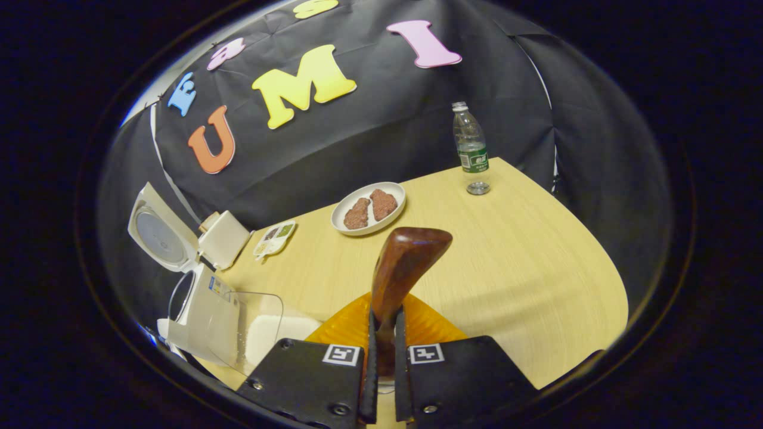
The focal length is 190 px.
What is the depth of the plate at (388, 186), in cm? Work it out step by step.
True size ≈ 19.8 cm
Opposite edges: (333, 225), (404, 193)
Size in the image = sqrt((404 - 333)^2 + (225 - 193)^2) = 78 px
Distance from the camera = focal length * true size / size in the image = 190 * 19.8 / 78 = 48.2 cm
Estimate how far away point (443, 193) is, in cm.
43.7
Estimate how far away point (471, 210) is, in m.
0.353
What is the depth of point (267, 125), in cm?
53.9
